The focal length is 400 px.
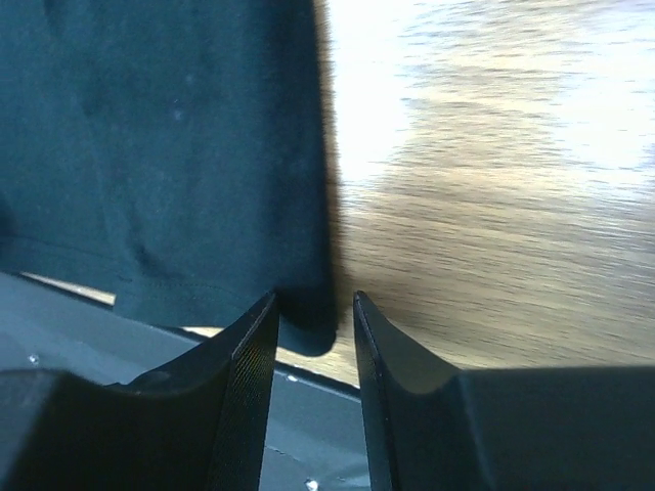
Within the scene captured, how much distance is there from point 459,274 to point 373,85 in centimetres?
6.3

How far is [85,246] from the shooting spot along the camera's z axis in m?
0.203

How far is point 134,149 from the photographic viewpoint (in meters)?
0.156

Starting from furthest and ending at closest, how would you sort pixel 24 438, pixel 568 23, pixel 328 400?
pixel 328 400 > pixel 568 23 > pixel 24 438

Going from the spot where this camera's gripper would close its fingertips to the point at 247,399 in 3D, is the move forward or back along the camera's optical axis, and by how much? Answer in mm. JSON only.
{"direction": "back", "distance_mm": 55}

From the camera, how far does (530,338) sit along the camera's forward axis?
5.05 inches

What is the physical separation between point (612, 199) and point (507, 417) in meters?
0.093

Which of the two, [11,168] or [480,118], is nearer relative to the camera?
[480,118]

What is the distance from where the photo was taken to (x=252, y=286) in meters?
0.160

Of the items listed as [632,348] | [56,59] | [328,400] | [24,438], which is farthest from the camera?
[328,400]

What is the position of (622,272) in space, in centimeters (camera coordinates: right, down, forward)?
(7.9, 0.7, 10.8)

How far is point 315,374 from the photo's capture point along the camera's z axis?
0.605ft

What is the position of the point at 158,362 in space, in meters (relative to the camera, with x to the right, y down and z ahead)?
(-0.102, 0.068, 0.236)

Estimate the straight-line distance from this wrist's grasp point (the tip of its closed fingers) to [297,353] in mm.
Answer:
30

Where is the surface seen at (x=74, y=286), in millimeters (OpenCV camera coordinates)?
(-152, 23, 236)

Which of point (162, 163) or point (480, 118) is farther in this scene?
point (162, 163)

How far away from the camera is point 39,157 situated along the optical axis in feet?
0.605

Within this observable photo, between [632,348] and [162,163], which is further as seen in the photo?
[162,163]

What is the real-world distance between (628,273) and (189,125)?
14.3 cm

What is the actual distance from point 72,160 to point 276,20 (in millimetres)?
122

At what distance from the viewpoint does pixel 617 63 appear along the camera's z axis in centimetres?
8.8

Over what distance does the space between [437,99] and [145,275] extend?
0.143 metres

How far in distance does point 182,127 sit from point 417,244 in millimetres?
91

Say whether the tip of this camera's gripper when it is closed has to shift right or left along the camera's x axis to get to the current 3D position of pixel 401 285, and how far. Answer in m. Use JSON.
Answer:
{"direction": "right", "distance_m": 0.031}

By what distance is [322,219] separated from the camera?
136mm

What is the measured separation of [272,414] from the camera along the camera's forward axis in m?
0.211

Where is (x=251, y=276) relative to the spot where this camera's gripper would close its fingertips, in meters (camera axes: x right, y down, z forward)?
(-0.025, -0.008, 0.009)
